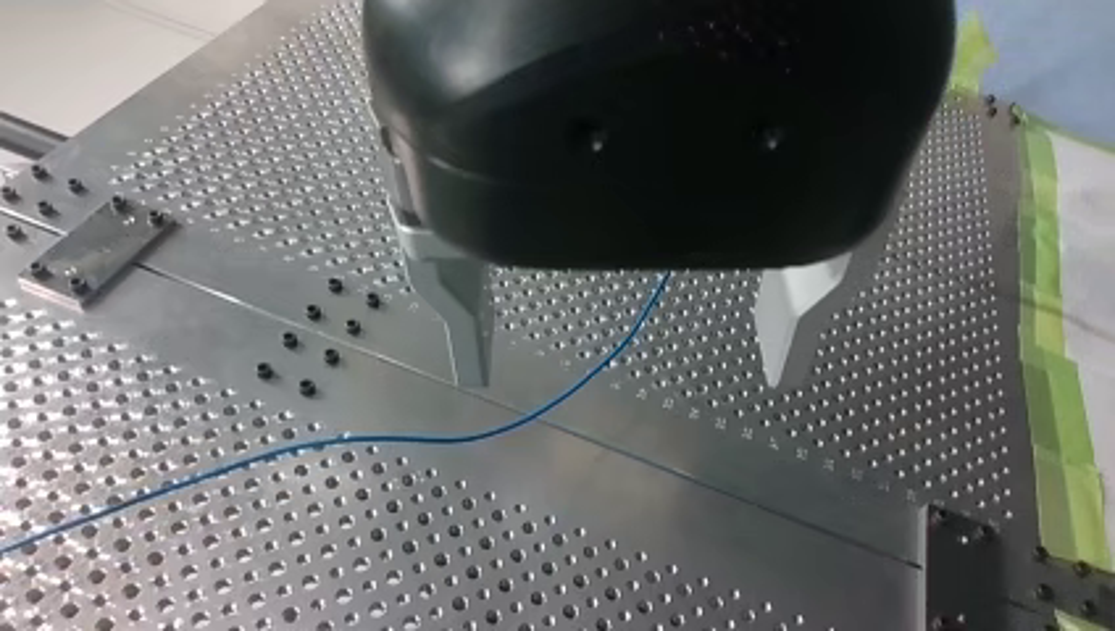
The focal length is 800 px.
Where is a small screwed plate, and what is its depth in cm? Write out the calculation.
Position in the image: (85, 258)
Endpoints: (45, 297), (145, 208)
Apparent size = sqrt((145 - 45)**2 + (297 - 208)**2) = 134 px
Real size ~ 9.8 cm
Depth = focal length * real size / apparent size = 800 * 9.8 / 134 = 58.5 cm
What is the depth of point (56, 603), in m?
0.41
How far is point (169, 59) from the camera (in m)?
1.84
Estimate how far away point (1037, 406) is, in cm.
64.6
